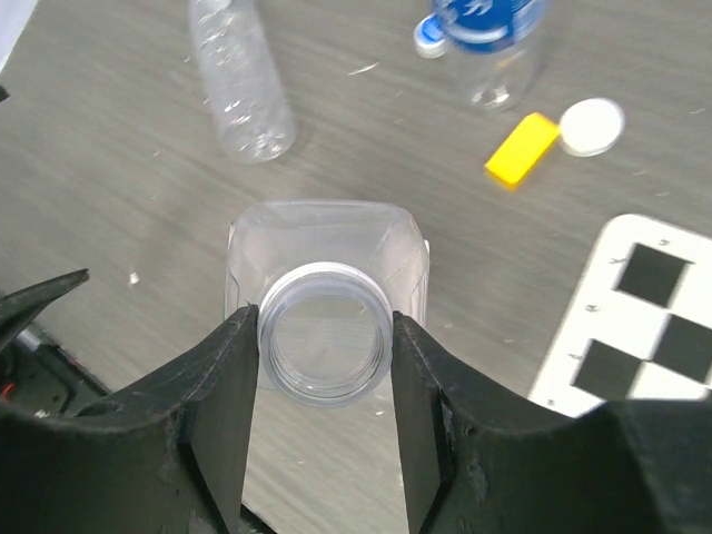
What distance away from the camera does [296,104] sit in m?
0.438

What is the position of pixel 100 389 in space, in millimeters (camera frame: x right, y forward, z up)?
(-246, 449, -118)

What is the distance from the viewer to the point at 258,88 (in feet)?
1.243

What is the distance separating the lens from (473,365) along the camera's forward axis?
0.364 metres

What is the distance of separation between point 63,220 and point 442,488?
1.751 ft

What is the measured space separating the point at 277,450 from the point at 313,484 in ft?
0.131

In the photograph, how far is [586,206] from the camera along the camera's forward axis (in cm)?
35.9

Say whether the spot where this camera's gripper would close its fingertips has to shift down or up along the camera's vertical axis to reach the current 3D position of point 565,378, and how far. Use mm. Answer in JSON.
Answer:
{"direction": "down", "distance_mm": 62}

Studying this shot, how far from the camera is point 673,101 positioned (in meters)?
0.355

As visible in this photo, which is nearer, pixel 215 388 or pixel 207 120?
pixel 215 388

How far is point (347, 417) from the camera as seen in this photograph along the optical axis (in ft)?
1.255

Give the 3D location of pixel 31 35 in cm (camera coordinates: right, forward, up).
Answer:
(-38.6, 54.9, 27.6)

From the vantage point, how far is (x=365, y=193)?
0.407m

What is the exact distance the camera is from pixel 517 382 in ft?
1.161

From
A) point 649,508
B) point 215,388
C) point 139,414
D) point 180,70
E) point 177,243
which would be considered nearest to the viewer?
point 649,508

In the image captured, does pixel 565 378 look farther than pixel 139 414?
Yes

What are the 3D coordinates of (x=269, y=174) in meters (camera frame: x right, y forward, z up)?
(-0.079, 0.434, 0.084)

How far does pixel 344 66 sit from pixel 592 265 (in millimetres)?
266

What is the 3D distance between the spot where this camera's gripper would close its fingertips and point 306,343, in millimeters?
15

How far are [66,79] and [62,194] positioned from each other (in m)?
0.135

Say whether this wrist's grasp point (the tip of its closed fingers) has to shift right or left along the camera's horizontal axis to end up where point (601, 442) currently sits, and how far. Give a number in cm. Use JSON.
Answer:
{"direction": "right", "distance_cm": 2.9}

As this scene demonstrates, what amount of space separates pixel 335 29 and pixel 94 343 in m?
0.378

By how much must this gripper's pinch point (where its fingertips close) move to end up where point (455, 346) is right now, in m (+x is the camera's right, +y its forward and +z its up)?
(0.085, 0.220, -0.043)

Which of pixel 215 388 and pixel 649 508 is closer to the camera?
pixel 649 508

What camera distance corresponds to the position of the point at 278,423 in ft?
1.302

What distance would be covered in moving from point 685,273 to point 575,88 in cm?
15.7

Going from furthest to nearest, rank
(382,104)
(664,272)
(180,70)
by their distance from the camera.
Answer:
(180,70)
(382,104)
(664,272)
